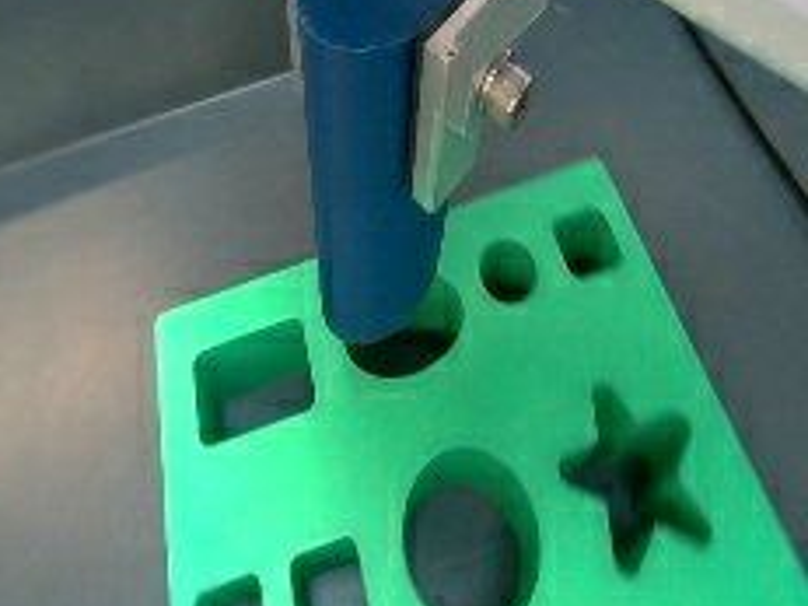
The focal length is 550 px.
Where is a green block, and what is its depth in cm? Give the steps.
Location: (561, 376)
Opposite edges: (162, 420), (725, 420)
Apparent size = 725 − 162 = 563 px
Physical size ≈ 23.7 cm
Depth = focal length × physical size / apparent size = 550 × 23.7 / 563 = 23.2 cm
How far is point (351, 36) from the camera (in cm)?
11.0
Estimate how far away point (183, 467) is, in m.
0.23
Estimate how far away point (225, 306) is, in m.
0.26
